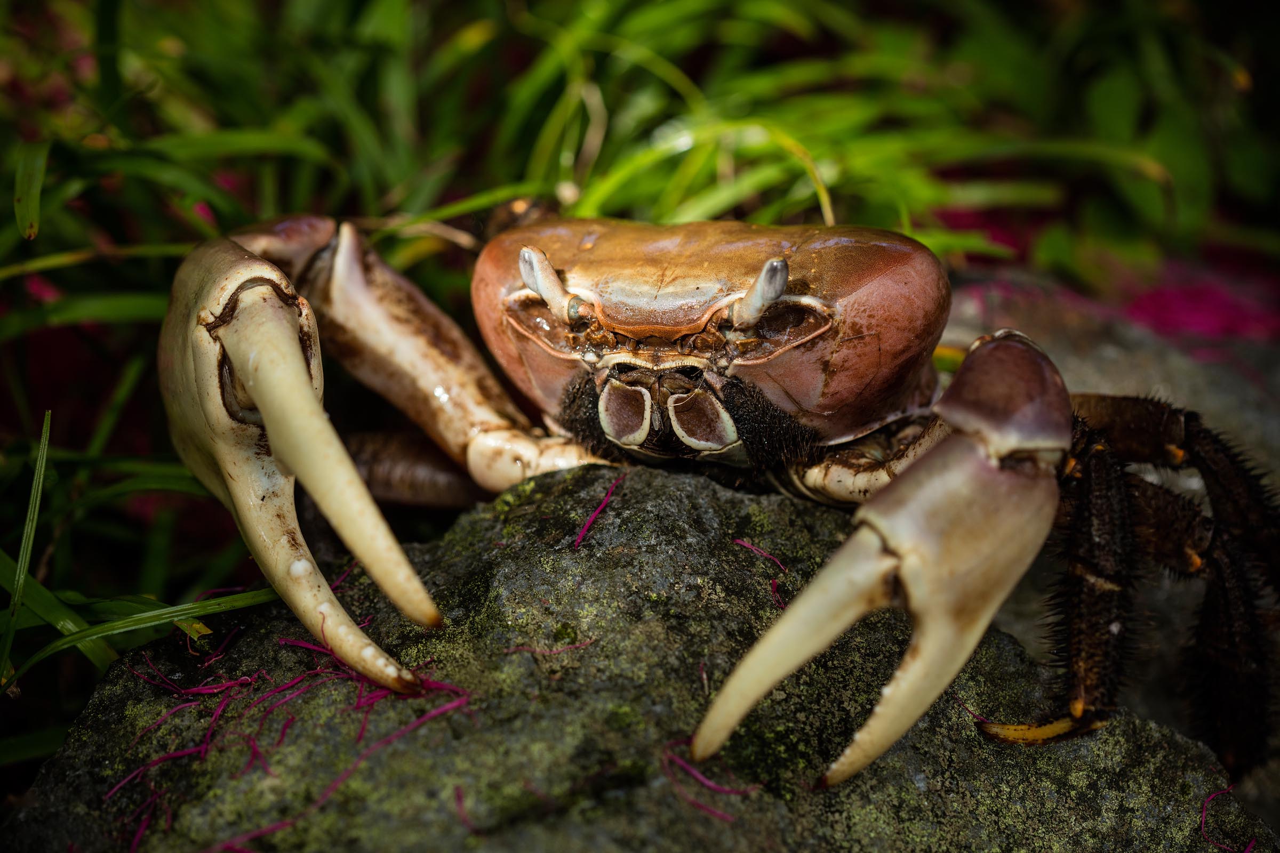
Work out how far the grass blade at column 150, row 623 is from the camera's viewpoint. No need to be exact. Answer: 191 mm.
